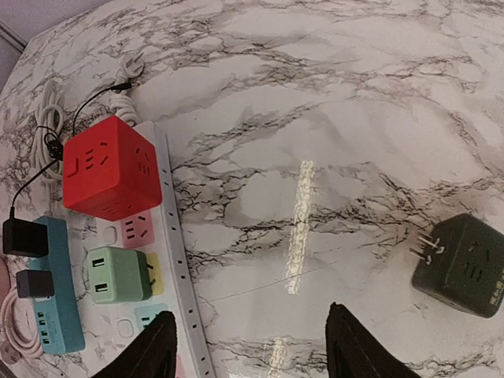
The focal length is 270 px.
Decreasing the gripper's distance from the red cube adapter requires a lateral move to the left.
Going from the white power strip near [177, 297] to the red cube adapter near [111, 176] in camera left/right, up/down and forward/back terms: 3.7 cm left, 9.2 cm up and 2.7 cm back.
